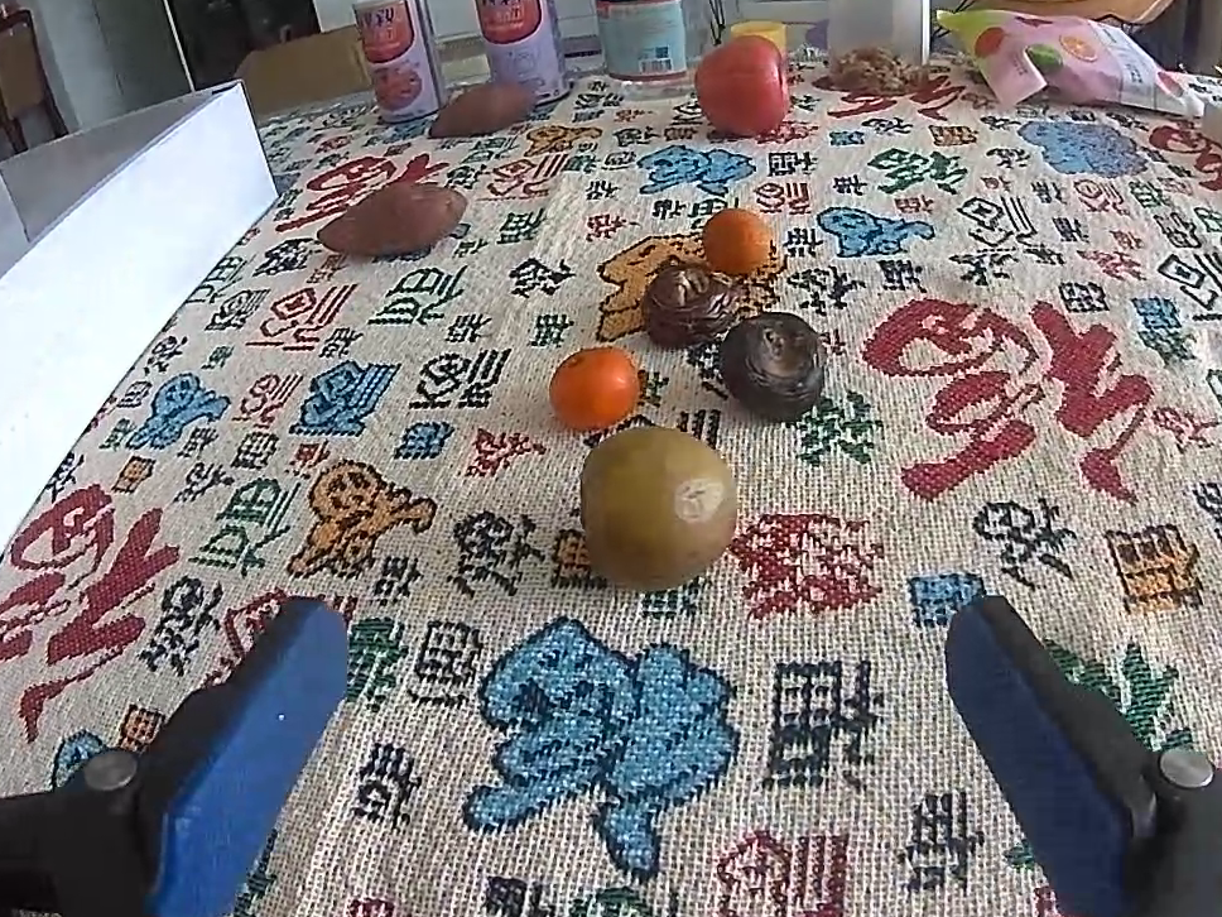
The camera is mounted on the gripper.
The kiwi at column 654, row 490 has a width of 4.4 centimetres.
The kiwi at column 654, row 490 appears at a camera distance of 21.2 centimetres.
